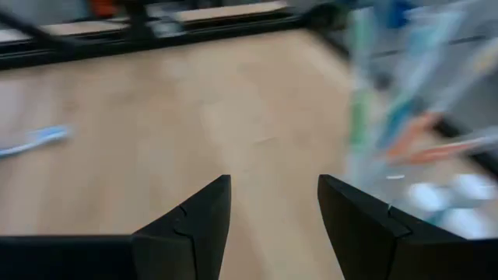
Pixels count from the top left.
Q: How far away along the pointing direction is the white cap at 465,222 from the gripper fingertips in inches?
A: 1.4 inches
Q: For the tool to point directly at the white cap at 465,222, does it move up or down in the camera picture?
A: down
Q: Figure out whether the white cap at 465,222 lies left or right of the hand.
A: right
